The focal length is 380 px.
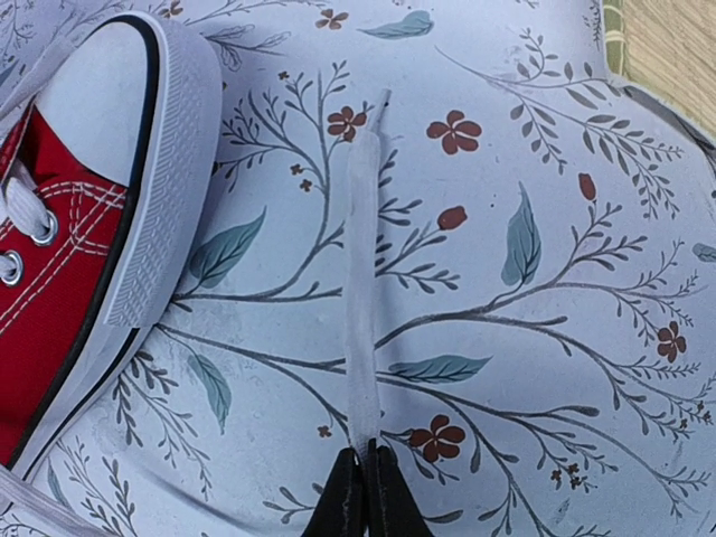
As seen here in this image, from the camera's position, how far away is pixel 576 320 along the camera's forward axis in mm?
105

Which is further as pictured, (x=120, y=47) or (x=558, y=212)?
(x=558, y=212)

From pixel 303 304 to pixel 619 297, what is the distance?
3.99 inches

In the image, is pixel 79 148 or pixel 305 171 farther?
pixel 305 171

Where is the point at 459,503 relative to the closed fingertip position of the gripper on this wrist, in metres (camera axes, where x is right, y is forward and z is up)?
(0.029, 0.007, -0.021)

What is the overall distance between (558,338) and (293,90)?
0.12 meters

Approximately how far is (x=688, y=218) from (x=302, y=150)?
143 millimetres

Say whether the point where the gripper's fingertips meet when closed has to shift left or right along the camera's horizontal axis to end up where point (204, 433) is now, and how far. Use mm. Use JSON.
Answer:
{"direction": "left", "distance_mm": 52}

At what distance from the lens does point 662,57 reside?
87mm

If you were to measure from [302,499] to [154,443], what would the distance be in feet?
0.18

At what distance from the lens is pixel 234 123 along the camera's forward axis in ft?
0.41

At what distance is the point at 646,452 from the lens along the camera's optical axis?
0.10 metres

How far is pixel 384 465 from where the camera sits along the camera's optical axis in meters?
0.08

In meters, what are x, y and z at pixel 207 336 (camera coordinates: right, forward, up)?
(-0.049, 0.114, -0.022)

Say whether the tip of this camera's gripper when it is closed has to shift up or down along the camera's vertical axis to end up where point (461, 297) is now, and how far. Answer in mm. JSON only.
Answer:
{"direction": "up", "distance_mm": 43}

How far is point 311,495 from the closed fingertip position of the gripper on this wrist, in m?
0.03

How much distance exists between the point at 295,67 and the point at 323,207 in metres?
0.06

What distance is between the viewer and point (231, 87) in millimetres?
127

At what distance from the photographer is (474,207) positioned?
11.2 cm

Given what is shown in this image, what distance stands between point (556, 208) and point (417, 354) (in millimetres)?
63

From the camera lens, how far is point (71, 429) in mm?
114

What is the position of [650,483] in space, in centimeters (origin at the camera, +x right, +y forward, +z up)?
(10.4, 9.3, -7.7)

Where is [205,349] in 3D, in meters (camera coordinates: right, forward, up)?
(-0.049, 0.114, -0.027)

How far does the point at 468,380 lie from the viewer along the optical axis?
0.11 meters
